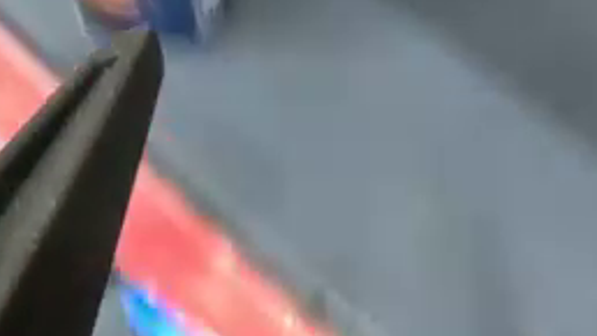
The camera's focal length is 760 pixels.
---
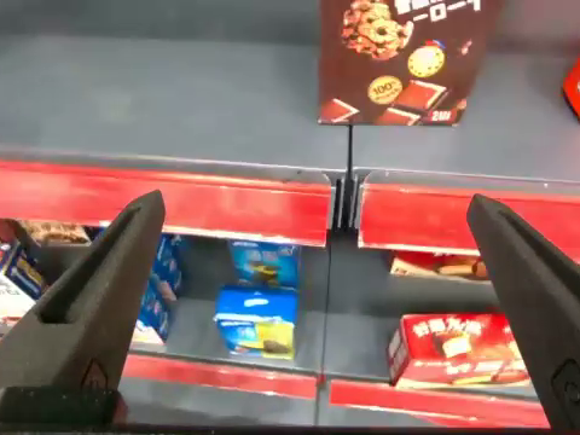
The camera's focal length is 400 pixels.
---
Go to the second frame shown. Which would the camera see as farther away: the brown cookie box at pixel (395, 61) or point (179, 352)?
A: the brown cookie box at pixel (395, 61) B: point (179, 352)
B
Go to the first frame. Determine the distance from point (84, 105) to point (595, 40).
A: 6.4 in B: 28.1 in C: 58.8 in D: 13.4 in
D
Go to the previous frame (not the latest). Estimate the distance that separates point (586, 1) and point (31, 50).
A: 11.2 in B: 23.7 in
A
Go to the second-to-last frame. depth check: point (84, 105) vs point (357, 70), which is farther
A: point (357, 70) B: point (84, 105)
A
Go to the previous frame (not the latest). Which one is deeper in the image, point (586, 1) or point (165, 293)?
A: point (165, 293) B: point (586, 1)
B
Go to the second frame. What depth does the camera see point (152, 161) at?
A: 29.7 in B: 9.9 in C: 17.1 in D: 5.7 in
B
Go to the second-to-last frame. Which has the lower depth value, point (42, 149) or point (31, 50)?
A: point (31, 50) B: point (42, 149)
B
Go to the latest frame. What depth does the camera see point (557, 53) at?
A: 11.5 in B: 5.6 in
A
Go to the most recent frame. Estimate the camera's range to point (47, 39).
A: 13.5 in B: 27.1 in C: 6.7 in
A
